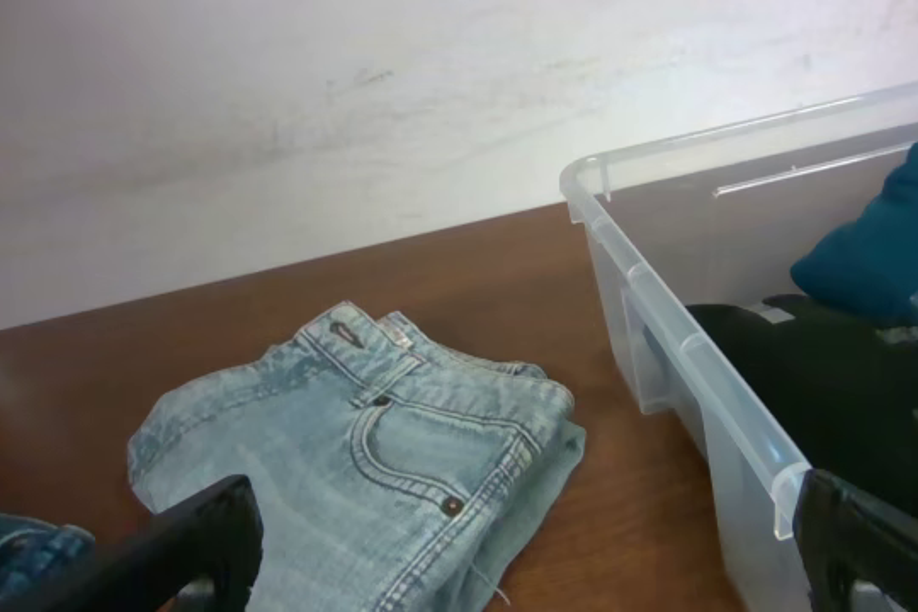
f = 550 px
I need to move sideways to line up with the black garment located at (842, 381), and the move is 14 centimetres to the right.
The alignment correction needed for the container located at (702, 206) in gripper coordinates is 11 centimetres to the right and 3 centimetres down.
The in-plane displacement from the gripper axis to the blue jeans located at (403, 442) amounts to 7 centimetres to the left and 13 centimetres down.
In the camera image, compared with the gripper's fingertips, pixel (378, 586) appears lower.
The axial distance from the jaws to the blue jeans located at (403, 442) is 17 centimetres.
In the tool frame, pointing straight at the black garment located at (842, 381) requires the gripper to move down.
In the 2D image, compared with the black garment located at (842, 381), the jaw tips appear lower.
